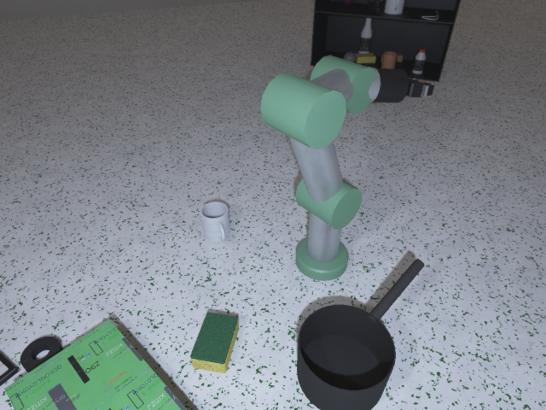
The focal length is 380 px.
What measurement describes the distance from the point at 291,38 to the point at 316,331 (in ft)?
7.56

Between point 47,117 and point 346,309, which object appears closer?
point 346,309

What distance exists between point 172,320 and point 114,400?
211mm

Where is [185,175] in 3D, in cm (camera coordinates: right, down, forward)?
(-28.8, -9.7, 126.8)

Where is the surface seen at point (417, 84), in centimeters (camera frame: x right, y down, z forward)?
(31.7, -26.4, 84.2)

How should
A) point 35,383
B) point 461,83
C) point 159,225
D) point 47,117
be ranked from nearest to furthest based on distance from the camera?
point 35,383, point 159,225, point 47,117, point 461,83

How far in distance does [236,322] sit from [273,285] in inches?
6.03

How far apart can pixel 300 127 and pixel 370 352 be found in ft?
1.54

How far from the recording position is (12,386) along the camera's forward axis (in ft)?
2.12

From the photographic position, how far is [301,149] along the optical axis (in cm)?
67.7

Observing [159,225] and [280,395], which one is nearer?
[280,395]

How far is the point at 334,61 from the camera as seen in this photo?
81.7 centimetres

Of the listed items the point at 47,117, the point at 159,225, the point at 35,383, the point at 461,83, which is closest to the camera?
the point at 35,383

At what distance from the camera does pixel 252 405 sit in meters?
0.68

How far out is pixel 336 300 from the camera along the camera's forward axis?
0.87m

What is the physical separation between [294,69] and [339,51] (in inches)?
16.56

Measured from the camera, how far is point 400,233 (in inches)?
41.23

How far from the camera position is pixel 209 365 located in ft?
2.36

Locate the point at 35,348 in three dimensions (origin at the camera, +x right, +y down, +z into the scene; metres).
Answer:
(-0.463, 0.279, 0.750)

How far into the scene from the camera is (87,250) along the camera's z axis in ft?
3.25

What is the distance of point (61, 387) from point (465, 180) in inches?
47.89

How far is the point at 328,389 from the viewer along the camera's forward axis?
0.62 m

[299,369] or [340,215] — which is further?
[340,215]
